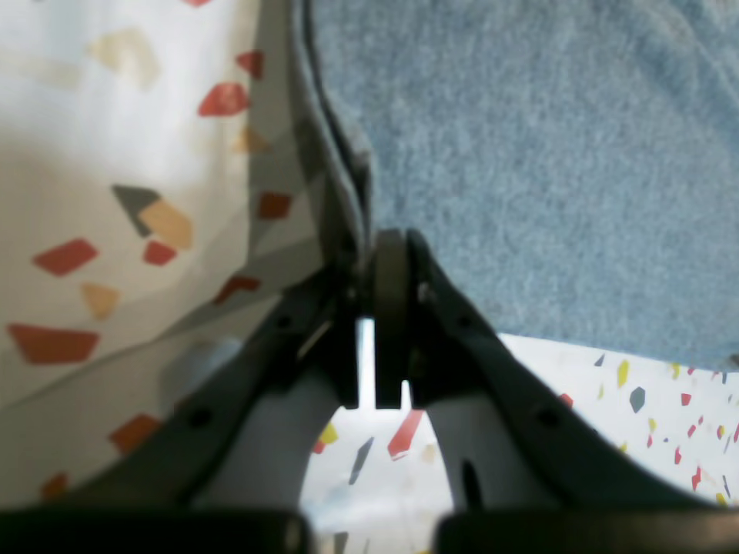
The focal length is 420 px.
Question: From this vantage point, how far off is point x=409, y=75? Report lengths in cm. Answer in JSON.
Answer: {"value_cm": 12}

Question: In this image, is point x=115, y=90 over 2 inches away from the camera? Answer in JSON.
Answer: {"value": true}

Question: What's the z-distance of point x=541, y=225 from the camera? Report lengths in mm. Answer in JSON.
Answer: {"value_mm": 161}

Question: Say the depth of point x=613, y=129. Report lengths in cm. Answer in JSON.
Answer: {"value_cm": 18}

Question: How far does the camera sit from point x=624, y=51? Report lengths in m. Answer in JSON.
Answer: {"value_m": 0.17}

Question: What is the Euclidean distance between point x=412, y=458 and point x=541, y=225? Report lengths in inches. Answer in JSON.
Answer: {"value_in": 4}

